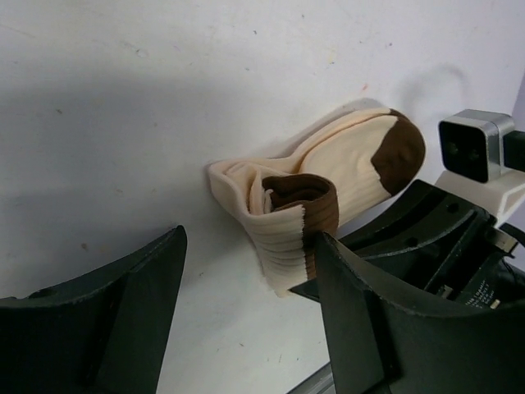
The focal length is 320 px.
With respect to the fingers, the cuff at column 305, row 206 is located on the right.
